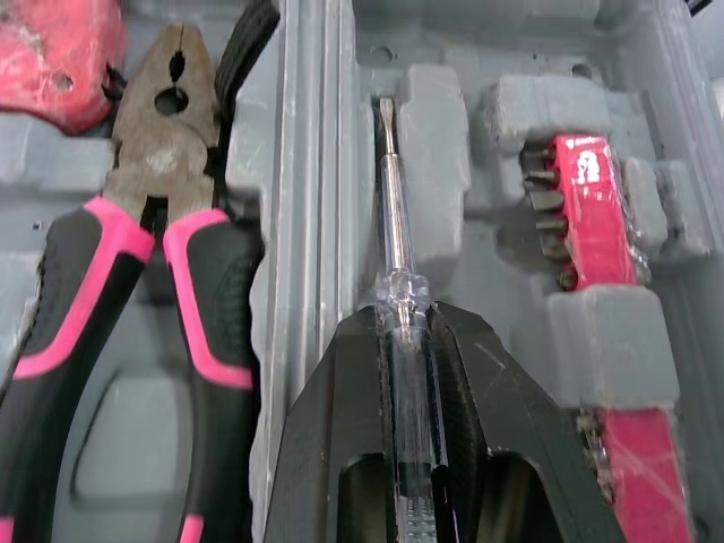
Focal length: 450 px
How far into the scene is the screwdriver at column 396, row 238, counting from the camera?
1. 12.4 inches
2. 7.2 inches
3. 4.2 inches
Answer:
3.
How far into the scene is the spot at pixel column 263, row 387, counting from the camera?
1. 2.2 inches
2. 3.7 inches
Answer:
2.
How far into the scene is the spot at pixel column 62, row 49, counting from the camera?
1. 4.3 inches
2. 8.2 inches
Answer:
1.
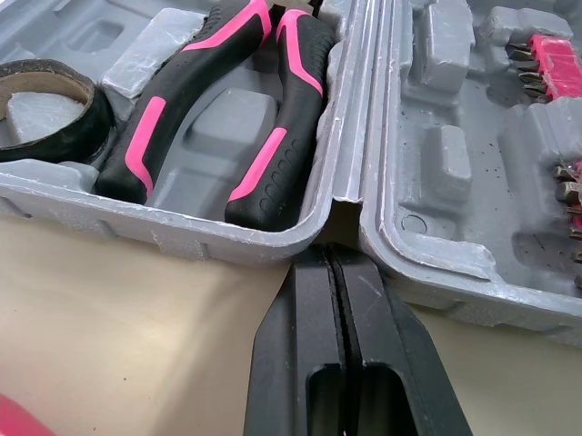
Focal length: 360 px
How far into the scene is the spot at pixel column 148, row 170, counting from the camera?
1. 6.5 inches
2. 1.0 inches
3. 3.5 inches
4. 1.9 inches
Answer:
3.
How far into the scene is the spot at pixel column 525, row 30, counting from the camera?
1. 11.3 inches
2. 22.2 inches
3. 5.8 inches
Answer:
3.
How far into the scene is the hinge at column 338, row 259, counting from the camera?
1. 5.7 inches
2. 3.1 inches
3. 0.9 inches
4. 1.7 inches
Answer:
2.
